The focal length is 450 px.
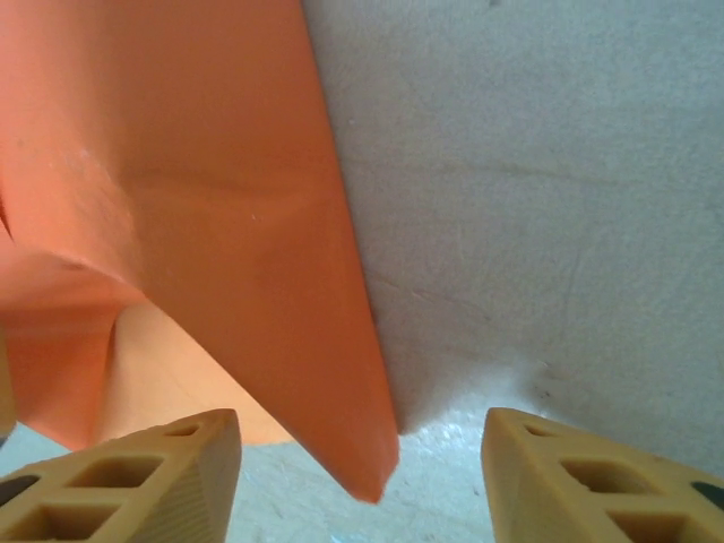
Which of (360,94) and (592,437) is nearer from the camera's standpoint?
(592,437)

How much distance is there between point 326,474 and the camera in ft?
0.466

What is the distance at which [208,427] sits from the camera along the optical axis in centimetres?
8.2

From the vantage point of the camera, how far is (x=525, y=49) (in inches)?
3.61

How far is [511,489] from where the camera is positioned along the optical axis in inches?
3.10

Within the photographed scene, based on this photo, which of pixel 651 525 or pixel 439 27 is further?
pixel 439 27

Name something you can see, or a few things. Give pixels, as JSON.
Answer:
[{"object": "paper", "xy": [204, 204]}]

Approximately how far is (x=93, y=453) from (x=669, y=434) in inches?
4.20

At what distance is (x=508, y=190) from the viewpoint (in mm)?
98

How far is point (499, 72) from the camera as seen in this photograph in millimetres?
95

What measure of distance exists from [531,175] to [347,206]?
0.046 metres

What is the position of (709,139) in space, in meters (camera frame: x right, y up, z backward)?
(0.062, 0.023, -0.078)

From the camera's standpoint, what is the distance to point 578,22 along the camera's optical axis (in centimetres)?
8.6

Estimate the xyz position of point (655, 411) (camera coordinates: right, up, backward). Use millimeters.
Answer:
(60, -29, -89)

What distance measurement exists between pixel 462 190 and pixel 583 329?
0.040 meters

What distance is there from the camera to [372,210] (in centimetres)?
11.8

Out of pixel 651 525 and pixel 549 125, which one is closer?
pixel 651 525
